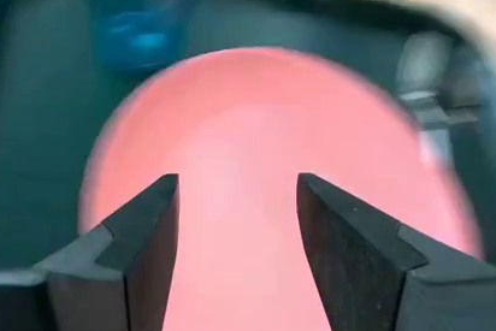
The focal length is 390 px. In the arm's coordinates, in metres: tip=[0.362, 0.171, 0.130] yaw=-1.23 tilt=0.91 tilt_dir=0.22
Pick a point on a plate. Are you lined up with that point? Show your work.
Plate: at (278, 159)
Where the gripper would land if lowered straight down: (192, 274)
Error right in the picture ≈ 0.057 m
Error up in the picture ≈ 0.077 m
Picture right, in the arm's axes = (cos(yaw), sin(yaw)) = (cos(-1.23), sin(-1.23)) = (0.334, -0.942)
Picture up, in the arm's axes = (-sin(yaw), cos(yaw)) = (0.942, 0.334)
Move = error right × picture right + error up × picture up = 0.057 × (0.334, -0.942) + 0.077 × (0.942, 0.334) = (0.092, -0.028) m
Goal = tip + move = (0.362, 0.171) + (0.092, -0.028) = (0.454, 0.143) m
Distance to move = √(0.092² + (-0.028)²) = 0.096 m
Lined up (within 0.02 m)? 0.096 ≥ 0.02, so no
